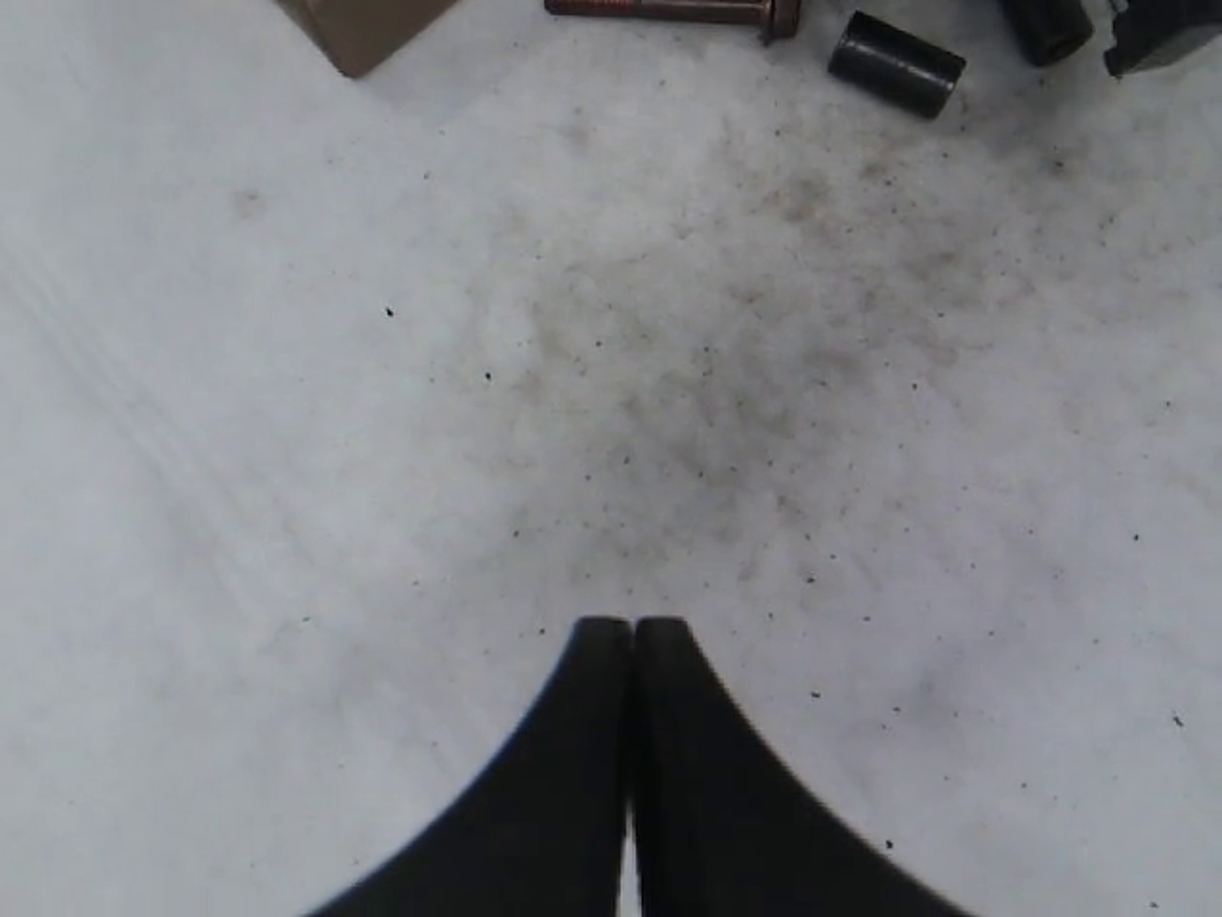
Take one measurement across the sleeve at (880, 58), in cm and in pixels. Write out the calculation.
Actual size ≈ 3.3 cm
Opposite edges: (841, 40), (951, 92)
Size in the image = √((951 − 841)² + (92 − 40)²) = 122 px
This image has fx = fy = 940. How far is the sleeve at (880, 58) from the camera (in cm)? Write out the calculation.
Depth = focal length × actual size / size in the image = 940 × 3.3 / 122 = 25.4 cm
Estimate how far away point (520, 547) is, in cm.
25.4
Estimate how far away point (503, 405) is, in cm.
26.1
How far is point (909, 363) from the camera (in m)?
0.258
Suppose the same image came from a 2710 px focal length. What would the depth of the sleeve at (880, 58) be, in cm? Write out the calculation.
Depth = focal length × actual size / size in the image = 2710 × 3.3 / 122 = 73.3 cm
